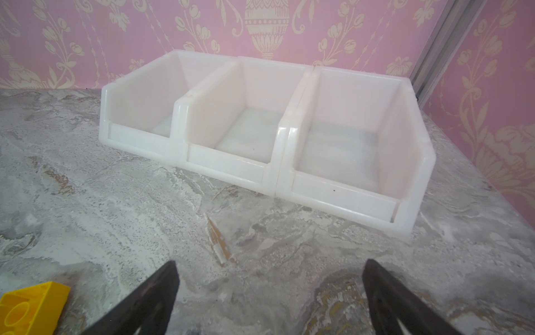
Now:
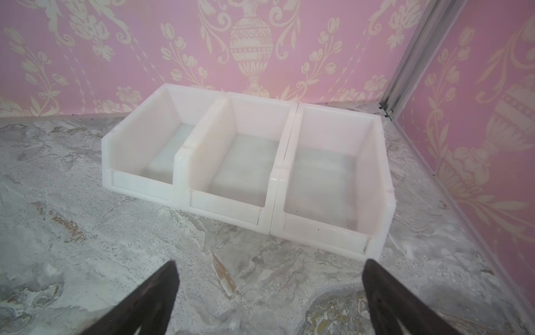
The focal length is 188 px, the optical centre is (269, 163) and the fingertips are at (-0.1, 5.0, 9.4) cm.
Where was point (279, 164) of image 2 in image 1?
[290, 114]
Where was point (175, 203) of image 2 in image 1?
[171, 159]
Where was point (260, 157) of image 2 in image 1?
[269, 128]
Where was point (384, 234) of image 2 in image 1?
[419, 198]
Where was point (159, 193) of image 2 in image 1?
[155, 147]
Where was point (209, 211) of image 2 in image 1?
[208, 167]
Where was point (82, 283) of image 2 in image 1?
[60, 235]
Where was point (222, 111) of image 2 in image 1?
[230, 71]
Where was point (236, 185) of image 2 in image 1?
[241, 152]
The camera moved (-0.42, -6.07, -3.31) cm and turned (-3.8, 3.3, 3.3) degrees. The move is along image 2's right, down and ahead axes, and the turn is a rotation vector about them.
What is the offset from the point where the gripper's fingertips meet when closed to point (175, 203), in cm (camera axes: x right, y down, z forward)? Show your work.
Same point in image 1: (171, 159)
Lens distortion: small
Corrected for the turn = (171, 159) rotated by (3.8, -3.3, -3.3) degrees = (156, 152)
Parallax in y = 152 - 203 = -51 px
Pixels from centre = 152 - 163 = -11 px
Depth = (focal length * move down - pixels from centre * move ahead) / parallax = (188 * (-6.07) - (-11) * (-3.31)) / (-51) = (-1141.16 - 36.41) / (-51) = -1177.57 / (-51) = 23.1 cm
Right of the camera ≈ -11.5 cm
Down from the camera ≈ 4.6 cm
From the fingertips = (right, down, depth) - fingertips = (-11.5, 4.6, 23.1) - (-0.1, 5.0, 9.4) = (-11.4, -0.4, 13.7) cm
Between the fingers? no
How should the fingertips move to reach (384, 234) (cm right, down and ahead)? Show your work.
Same point in image 1: (419, 198)
Lens distortion: small
Corrected for the turn = (419, 198) rotated by (3.8, -3.3, -3.3) degrees = (402, 176)
Parallax in y = 176 - 234 = -58 px
Pixels from centre = 176 - 163 = 13 px
Depth = (focal length * move down - pixels from centre * move ahead) / parallax = (188 * (-6.07) - 13 * (-3.31)) / (-58) = (-1141.16 - (-43.03)) / (-58) = -1098.13 / (-58) = 18.9 cm
Right of the camera ≈ 11.6 cm
Down from the camera ≈ 6.7 cm
From the fingertips = (right, down, depth) - fingertips = (11.6, 6.7, 18.9) - (-0.1, 5.0, 9.4) = (11.7, 1.7, 9.5) cm
Between the fingers? no
